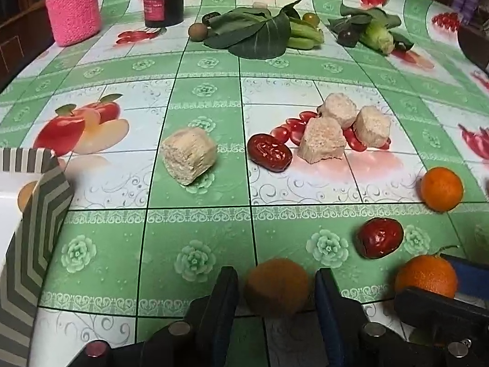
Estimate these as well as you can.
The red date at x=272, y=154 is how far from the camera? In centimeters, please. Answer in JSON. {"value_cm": 16.3}
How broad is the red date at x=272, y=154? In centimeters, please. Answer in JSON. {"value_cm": 1.8}
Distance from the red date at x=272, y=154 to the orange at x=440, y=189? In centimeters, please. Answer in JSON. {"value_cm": 11.0}
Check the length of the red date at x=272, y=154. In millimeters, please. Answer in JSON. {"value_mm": 29}
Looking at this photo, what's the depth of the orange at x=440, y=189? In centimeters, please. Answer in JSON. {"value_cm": 16.0}
